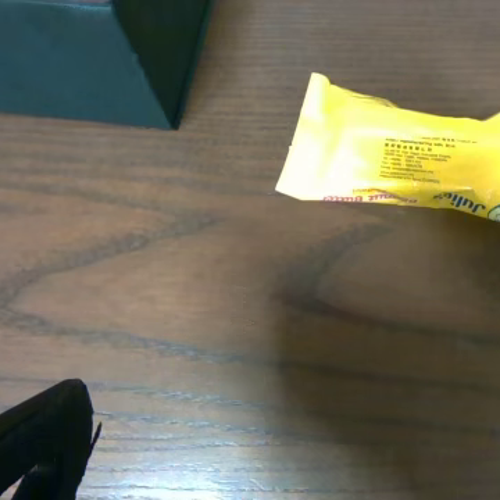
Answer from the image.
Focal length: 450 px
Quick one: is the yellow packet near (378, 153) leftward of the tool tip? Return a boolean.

False

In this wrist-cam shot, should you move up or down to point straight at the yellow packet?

Up.

